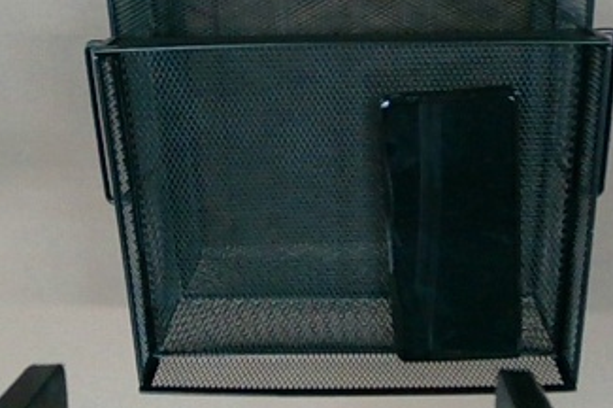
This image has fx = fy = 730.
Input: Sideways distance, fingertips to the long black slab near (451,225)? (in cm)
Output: Close to 7.4 centimetres to the right.
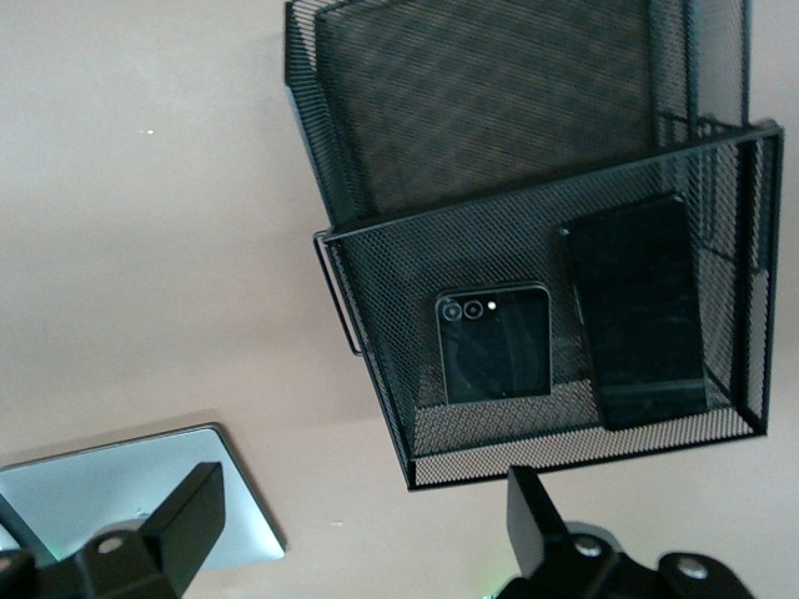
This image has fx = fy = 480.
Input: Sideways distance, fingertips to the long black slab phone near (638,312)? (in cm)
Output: Close to 15.9 centimetres to the right.
